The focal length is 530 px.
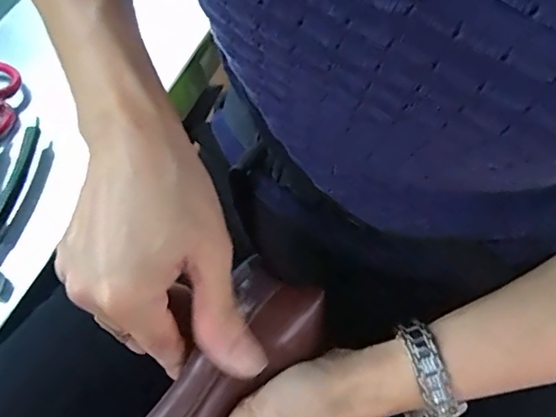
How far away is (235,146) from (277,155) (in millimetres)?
63

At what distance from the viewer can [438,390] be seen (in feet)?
0.853

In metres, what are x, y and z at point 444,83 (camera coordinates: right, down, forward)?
(0.049, -0.036, 0.160)

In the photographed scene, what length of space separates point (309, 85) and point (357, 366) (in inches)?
5.82

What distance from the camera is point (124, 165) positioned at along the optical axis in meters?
0.230

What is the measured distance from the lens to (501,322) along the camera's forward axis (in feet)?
0.877

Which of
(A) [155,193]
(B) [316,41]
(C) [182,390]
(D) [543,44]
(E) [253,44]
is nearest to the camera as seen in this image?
(D) [543,44]

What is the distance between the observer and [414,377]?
0.265m

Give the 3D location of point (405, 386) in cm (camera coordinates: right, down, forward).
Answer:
(6.3, 8.8, 26.5)

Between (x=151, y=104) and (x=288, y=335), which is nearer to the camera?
(x=151, y=104)

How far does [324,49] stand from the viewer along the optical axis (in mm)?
175

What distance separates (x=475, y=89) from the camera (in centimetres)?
15.6

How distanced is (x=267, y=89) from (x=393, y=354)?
5.76 inches

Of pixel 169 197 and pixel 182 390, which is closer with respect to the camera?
pixel 169 197

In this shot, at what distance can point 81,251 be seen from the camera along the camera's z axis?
0.228 m

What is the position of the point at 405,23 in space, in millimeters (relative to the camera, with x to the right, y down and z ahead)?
(34, -50, 148)

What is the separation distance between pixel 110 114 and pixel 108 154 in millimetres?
18

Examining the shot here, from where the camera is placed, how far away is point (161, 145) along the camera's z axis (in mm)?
231

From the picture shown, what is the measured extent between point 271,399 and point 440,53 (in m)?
0.182

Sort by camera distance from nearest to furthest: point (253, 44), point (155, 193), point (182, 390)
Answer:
point (253, 44) < point (155, 193) < point (182, 390)

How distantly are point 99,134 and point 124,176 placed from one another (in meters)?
0.028

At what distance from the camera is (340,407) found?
0.859ft

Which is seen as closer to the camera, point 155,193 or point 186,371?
point 155,193
